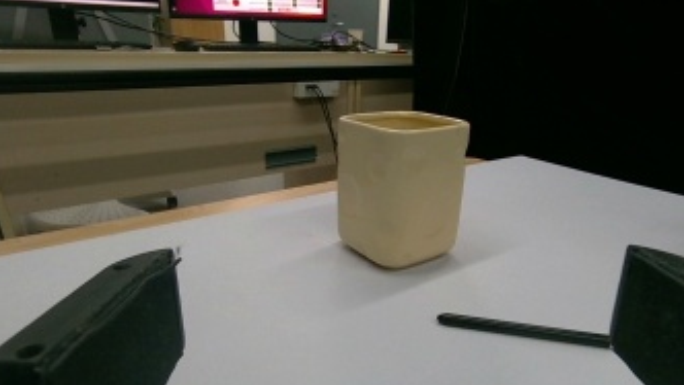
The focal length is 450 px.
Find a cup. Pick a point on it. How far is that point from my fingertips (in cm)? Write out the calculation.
Where the fingertips would meet: at (387, 266), depth ≈ 11.4 cm
Cup: at (400, 147), depth ≈ 30.5 cm
Ahead = object depth − fingertip depth = 30.5 − 11.4 = 19.1 cm
Right of the fingertips ≈ 2.5 cm
Down from the fingertips ≈ -6.8 cm
Distance = √(ahead² + right² + down²) = √(19.1² + 2.5² + (-6.8)²) = 20.4 cm
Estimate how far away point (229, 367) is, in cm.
24.4
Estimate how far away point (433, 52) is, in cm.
145.9
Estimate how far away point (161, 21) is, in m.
1.870
